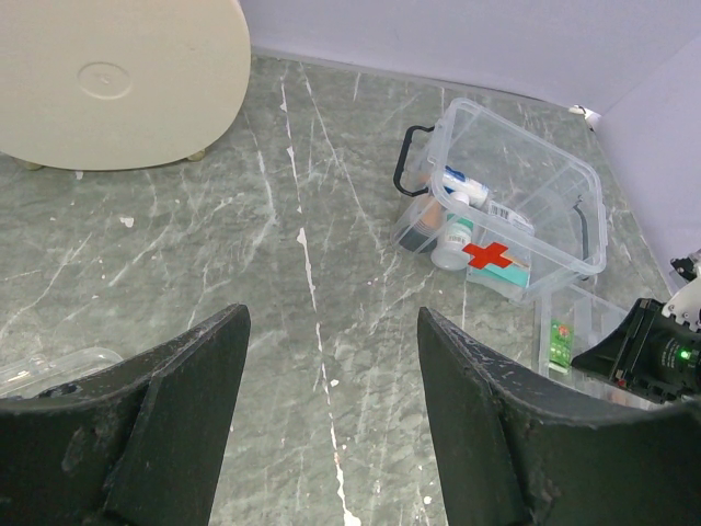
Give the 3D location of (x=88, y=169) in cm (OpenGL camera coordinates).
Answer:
(-25.8, 9.5, -42.0)

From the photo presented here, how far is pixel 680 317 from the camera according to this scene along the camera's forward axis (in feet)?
1.45

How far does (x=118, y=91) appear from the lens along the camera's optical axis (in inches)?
13.50

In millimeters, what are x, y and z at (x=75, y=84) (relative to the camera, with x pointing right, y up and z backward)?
(-210, 139, -325)

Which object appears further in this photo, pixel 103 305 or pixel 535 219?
pixel 535 219

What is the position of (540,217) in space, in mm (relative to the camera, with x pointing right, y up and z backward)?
(265, 67, -591)

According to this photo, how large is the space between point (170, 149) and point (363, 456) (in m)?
0.35

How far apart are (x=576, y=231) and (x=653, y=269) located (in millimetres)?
281

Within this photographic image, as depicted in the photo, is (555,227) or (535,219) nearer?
(555,227)

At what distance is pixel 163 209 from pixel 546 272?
0.41 meters

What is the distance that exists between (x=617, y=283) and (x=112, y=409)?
0.73 m

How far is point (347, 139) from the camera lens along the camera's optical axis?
0.57m

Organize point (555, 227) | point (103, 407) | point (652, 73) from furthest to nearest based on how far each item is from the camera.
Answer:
point (652, 73), point (555, 227), point (103, 407)

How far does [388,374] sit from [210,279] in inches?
8.11

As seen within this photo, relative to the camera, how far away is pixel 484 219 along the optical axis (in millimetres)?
427

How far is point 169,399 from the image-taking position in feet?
0.30

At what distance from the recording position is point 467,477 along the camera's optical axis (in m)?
0.10

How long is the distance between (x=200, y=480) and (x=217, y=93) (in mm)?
344

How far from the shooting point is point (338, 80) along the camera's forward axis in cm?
61.9

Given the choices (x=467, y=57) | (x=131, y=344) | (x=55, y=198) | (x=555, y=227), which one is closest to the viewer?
(x=131, y=344)

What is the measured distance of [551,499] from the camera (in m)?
0.06

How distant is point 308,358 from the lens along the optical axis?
1.402 ft

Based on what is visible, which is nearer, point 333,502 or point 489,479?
point 489,479
